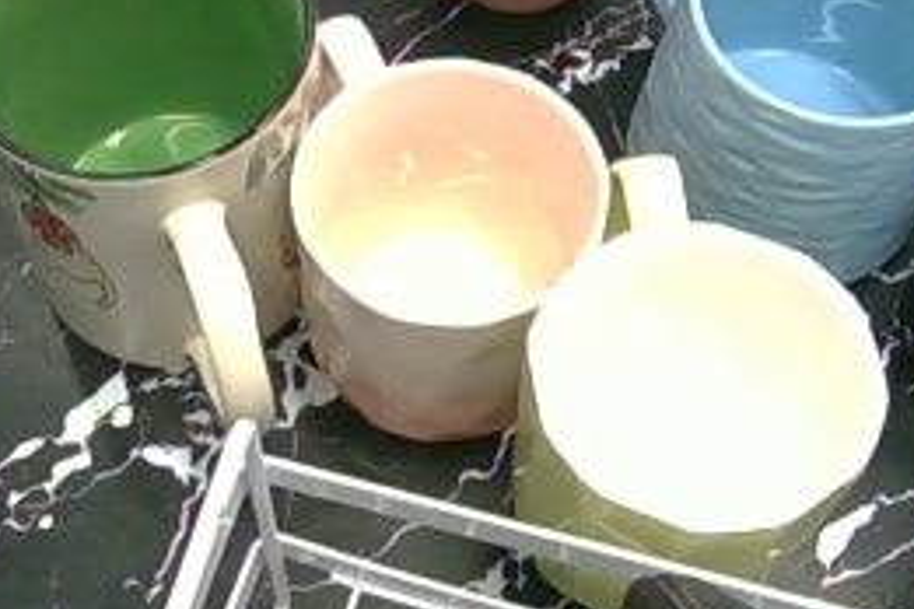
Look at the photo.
**If the peach mug located at column 453, row 187 is dragged toward the pale yellow cup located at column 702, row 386, which side of the peach mug located at column 453, row 187 trails, left or right?**
Left

**To stop the peach mug located at column 453, row 187 from being pushed sideways into the blue mug located at column 835, row 19, which side of the peach mug located at column 453, row 187 should a stopper go on, right or left, as the camera sees it?**
Right

**The pale yellow cup lands on which side, right or left, if the image is flipped top-to-bottom?**
Right

**To put the blue mug located at column 835, row 19 dead centre, is aiming the camera a bit more to the right the correct fix?**
Yes

